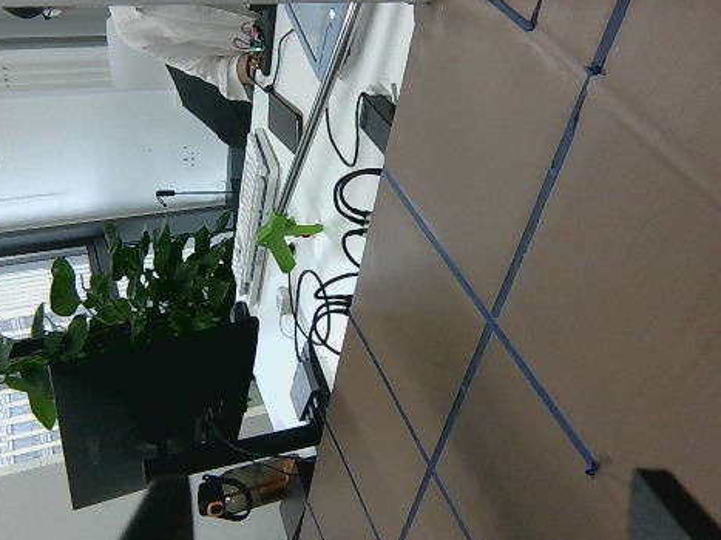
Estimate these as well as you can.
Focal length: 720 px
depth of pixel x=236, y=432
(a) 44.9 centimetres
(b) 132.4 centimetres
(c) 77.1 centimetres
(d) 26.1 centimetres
b
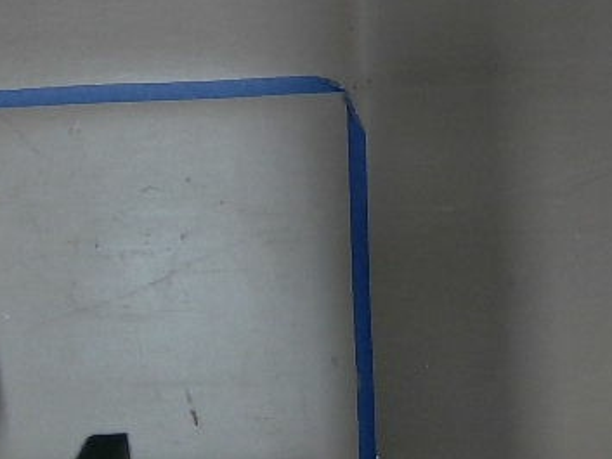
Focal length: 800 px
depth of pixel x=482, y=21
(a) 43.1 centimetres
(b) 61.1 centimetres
a
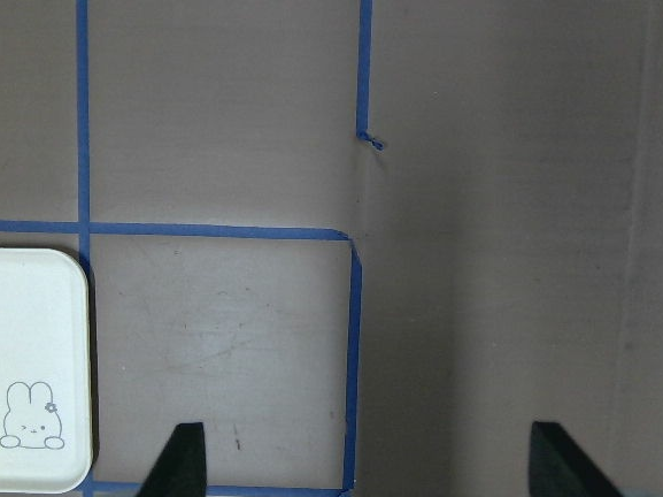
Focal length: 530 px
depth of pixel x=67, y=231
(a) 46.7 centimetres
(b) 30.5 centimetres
a
